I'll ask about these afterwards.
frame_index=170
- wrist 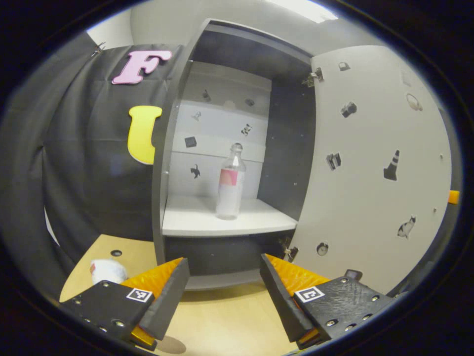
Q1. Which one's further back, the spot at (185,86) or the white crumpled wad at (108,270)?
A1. The spot at (185,86).

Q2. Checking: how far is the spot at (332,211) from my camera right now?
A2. 312 mm.

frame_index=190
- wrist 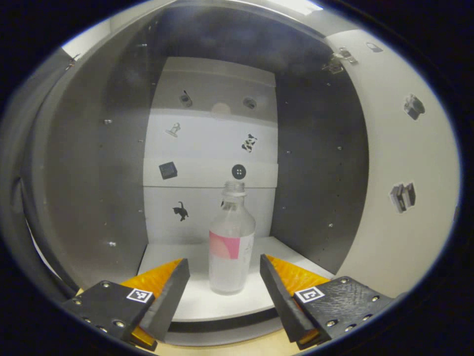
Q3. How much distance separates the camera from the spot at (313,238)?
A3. 305 mm.

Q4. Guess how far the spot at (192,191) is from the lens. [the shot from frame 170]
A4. 577 mm.

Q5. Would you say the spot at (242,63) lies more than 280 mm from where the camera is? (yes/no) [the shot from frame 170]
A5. Yes.

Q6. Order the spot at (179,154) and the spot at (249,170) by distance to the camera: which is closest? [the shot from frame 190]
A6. The spot at (179,154).

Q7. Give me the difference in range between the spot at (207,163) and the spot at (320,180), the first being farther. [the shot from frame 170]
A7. 215 mm.

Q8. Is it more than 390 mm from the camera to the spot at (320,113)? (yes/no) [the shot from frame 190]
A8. No.

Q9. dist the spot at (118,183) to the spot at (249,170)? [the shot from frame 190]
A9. 323 mm.

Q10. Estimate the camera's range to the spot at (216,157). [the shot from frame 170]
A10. 589 mm.

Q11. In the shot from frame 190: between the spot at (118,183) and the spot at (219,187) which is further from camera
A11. The spot at (219,187).

